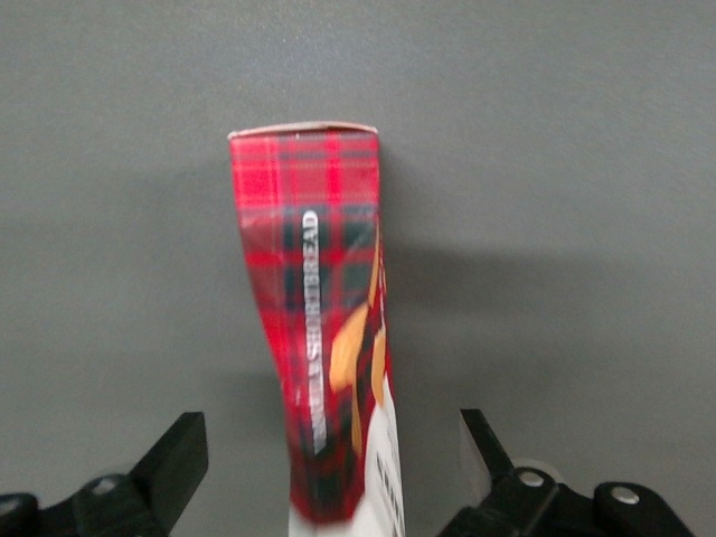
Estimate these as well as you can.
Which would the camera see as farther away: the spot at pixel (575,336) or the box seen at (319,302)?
The spot at pixel (575,336)
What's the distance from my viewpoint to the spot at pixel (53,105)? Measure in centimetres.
Approximately 20.6 cm
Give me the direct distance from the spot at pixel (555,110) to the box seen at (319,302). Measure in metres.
Approximately 0.170 m
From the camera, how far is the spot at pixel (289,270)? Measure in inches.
Approximately 4.2 in
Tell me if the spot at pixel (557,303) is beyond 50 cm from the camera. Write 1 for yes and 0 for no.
0
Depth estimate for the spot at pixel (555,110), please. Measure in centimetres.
Approximately 21.0 cm
